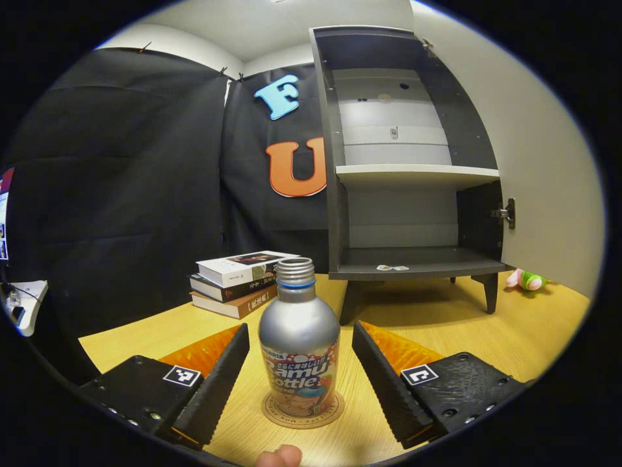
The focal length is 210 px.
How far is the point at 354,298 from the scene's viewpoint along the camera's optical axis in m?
0.404

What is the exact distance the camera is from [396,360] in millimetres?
86

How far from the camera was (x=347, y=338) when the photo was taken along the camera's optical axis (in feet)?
1.114

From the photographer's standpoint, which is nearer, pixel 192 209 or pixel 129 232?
pixel 129 232

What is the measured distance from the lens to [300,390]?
12.0cm

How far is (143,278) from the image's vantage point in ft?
1.977

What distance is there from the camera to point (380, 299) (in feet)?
1.637

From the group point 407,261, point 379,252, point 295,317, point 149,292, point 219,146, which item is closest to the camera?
point 295,317

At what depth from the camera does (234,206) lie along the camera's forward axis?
0.914 meters

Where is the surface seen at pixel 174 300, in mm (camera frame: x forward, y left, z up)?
(694, 572, -320)

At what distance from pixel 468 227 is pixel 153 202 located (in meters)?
1.077

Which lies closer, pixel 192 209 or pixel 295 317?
pixel 295 317

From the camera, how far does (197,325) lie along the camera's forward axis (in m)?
0.367

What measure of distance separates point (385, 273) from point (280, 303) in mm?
247

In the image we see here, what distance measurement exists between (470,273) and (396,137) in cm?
48.3

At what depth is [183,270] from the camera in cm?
73.8

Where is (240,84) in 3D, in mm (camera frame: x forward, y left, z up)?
(880, 408, 1012)

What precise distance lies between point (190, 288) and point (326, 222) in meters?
0.656

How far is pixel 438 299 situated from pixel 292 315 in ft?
1.611

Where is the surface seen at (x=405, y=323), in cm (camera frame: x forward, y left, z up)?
(36.7, -20.1, -21.3)

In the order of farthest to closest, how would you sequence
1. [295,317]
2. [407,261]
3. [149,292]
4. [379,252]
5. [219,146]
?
[219,146]
[149,292]
[379,252]
[407,261]
[295,317]

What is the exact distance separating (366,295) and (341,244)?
239 mm
